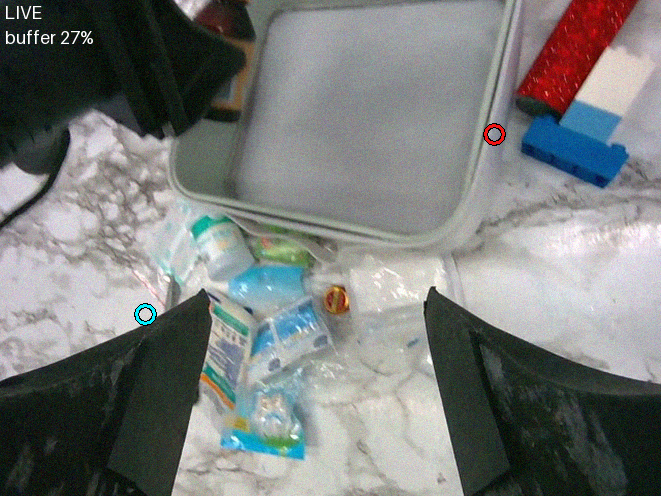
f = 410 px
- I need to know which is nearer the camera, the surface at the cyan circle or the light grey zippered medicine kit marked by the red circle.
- The light grey zippered medicine kit marked by the red circle.
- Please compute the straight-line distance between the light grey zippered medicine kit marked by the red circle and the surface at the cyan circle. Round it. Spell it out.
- Forty-one centimetres.
